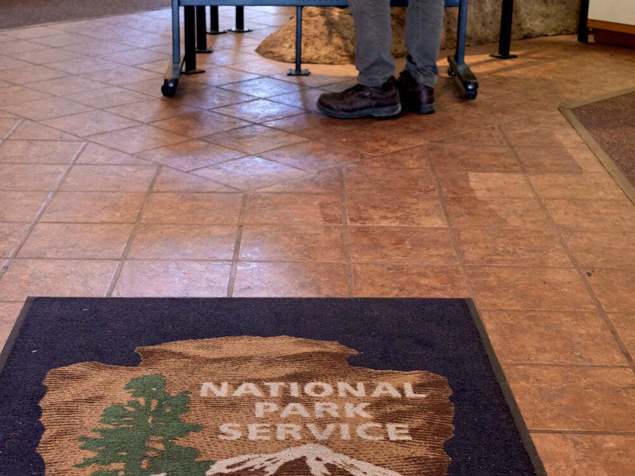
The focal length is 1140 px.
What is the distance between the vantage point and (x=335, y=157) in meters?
4.15

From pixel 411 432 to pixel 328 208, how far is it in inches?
54.5

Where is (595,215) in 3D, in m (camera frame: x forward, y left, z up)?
(3.62, -0.87, 0.07)

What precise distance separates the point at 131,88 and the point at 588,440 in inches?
129

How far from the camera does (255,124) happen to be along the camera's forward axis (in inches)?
180

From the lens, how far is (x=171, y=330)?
2752 millimetres

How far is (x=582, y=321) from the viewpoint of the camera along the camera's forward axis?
2.87 meters

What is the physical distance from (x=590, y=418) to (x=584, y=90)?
304 cm

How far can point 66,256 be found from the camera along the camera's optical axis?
3187mm

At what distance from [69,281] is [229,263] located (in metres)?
0.44

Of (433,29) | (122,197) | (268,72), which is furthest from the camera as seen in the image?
(268,72)

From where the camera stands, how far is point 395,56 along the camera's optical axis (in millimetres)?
5658

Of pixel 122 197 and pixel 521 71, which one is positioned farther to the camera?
pixel 521 71

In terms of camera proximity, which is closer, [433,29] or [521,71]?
[433,29]

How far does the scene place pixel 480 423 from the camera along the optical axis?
238 centimetres

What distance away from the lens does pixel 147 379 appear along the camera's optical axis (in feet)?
8.24

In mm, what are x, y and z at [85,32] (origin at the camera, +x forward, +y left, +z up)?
(6363, 1323, 1171)

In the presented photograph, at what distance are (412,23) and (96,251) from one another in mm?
1999

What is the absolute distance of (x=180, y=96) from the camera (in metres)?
4.97

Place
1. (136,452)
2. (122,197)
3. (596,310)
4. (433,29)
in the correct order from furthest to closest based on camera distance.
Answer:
(433,29), (122,197), (596,310), (136,452)

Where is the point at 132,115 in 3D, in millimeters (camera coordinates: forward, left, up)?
(4647, 767, 507)

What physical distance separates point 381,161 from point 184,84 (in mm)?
1434
